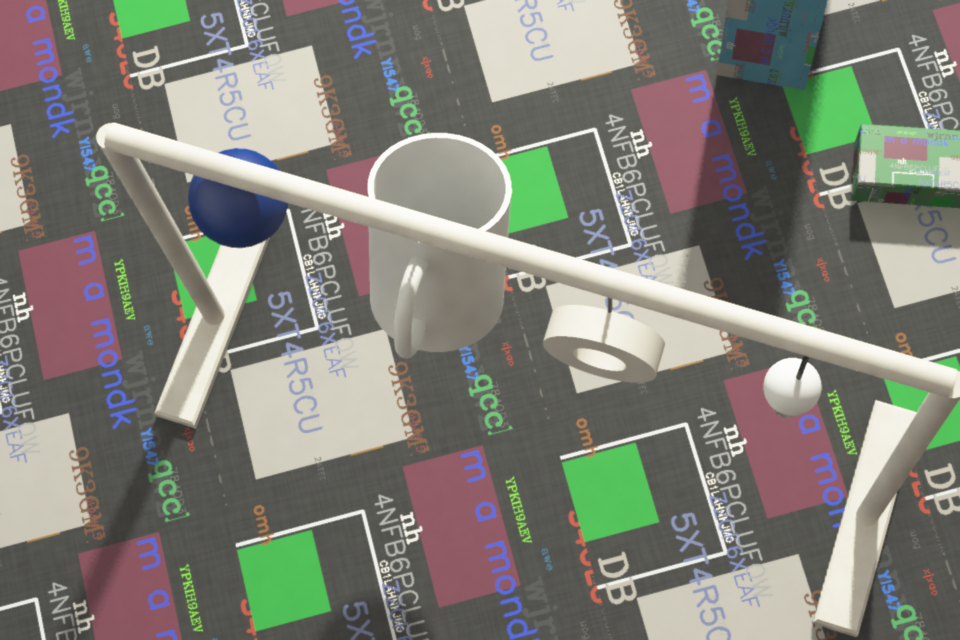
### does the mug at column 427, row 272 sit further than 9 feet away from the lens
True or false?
false

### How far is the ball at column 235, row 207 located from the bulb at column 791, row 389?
1.1 feet

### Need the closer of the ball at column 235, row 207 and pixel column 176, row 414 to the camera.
the ball at column 235, row 207

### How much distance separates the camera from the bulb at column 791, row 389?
3.5 feet

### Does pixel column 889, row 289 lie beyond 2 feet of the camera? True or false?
true

